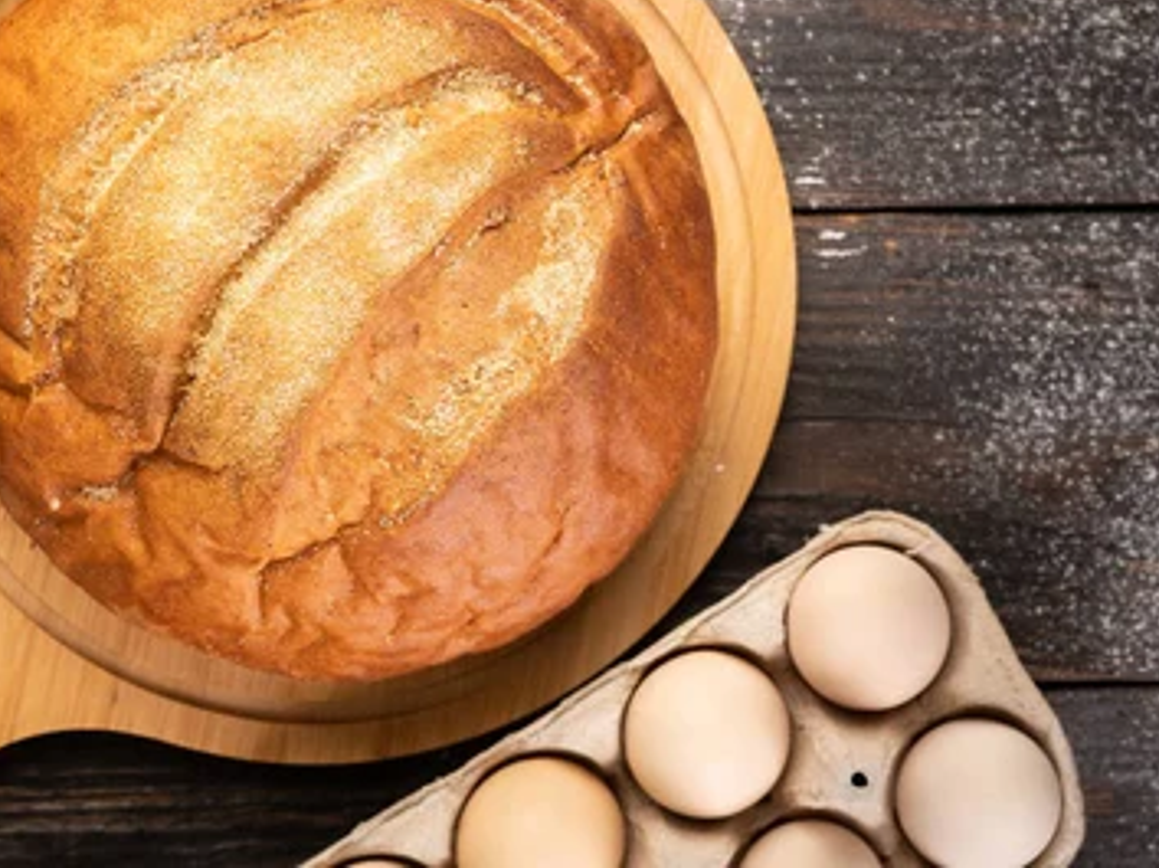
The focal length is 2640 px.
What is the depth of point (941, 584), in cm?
74.4
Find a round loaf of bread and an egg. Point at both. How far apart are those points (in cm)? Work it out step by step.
Round loaf of bread: pixel (325, 273), depth ≈ 68.9 cm
Egg: pixel (705, 735), depth ≈ 71.4 cm
Gap in the image plane ≈ 16.0 cm
Depth gap = 71.4 - 68.9 = 2.5 cm
Total distance = √(gap in the image plane² + depth gap²) = √(16.0² + 2.5²) = 16.2 cm
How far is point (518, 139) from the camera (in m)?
0.700
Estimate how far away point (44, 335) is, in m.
0.697
